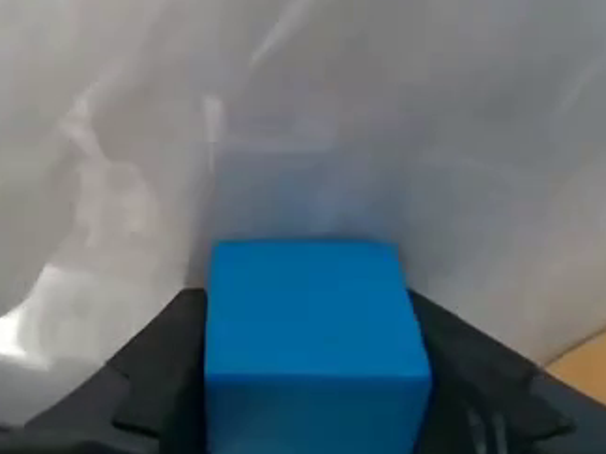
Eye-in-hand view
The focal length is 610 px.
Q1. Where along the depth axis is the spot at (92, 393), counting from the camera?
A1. About 0.067 m

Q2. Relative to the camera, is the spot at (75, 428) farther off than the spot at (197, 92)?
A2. No

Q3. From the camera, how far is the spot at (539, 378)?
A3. About 0.075 m

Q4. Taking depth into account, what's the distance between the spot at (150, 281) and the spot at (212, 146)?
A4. About 0.030 m

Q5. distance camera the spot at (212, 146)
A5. About 0.095 m

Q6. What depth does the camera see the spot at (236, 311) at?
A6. About 0.086 m

